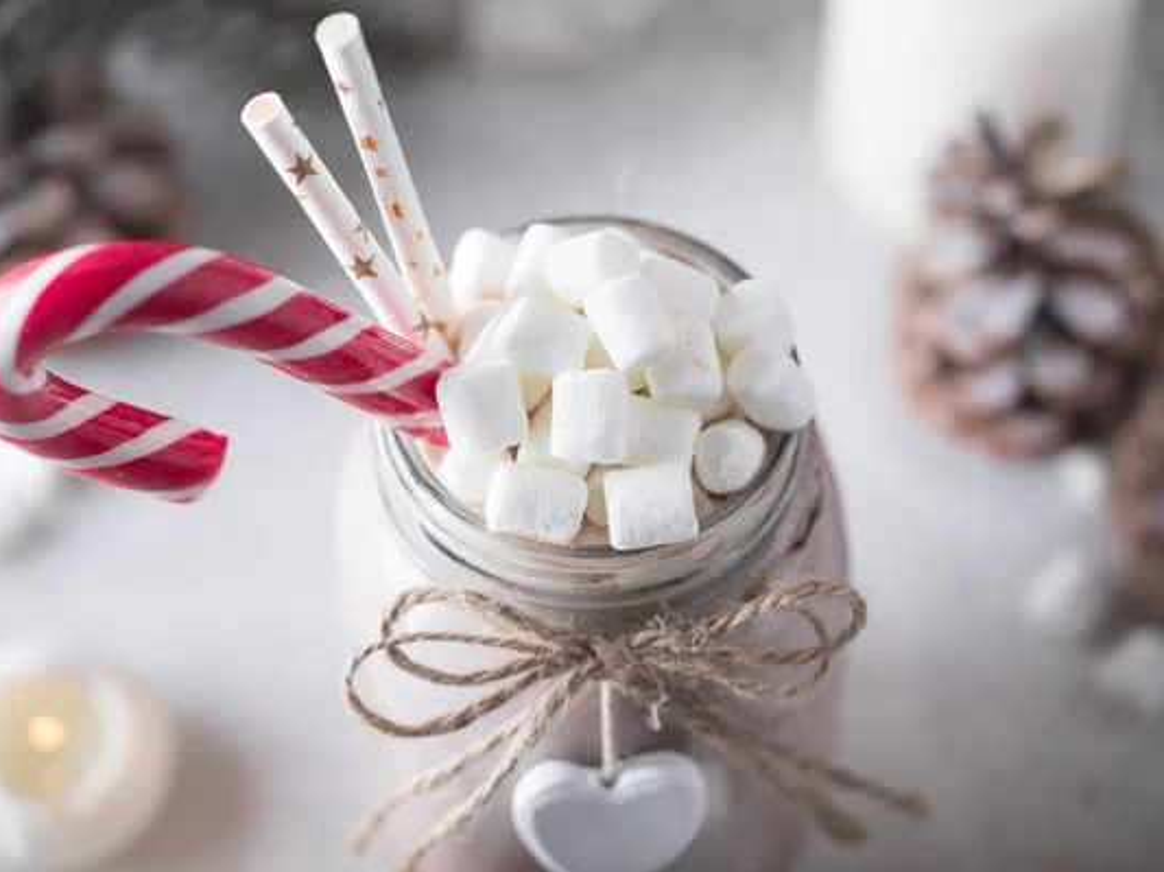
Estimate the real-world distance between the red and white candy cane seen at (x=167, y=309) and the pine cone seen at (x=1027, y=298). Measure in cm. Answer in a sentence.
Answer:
Measured point to point, the red and white candy cane seen at (x=167, y=309) and the pine cone seen at (x=1027, y=298) are 21.7 centimetres apart.
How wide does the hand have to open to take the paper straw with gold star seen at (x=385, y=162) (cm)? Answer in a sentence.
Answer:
The true width of the paper straw with gold star seen at (x=385, y=162) is 0.5 centimetres.
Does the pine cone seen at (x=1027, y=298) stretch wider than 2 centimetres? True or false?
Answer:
True.
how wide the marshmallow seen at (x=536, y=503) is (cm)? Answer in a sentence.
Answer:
The real-world width of the marshmallow seen at (x=536, y=503) is close to 1.4 centimetres.
